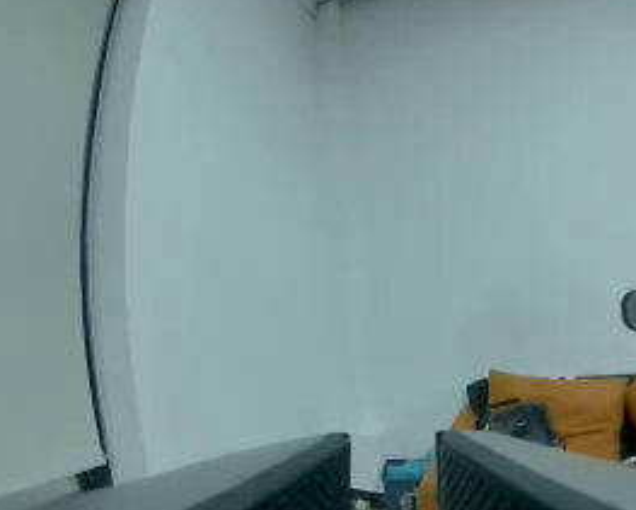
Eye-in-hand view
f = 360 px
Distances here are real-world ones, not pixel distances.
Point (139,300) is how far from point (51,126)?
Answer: 55.8 centimeters
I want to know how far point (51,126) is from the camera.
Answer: 92.5 centimeters
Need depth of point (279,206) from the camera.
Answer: 149.5 centimeters
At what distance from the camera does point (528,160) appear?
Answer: 133.8 centimeters
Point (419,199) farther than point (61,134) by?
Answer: 62.5 centimeters
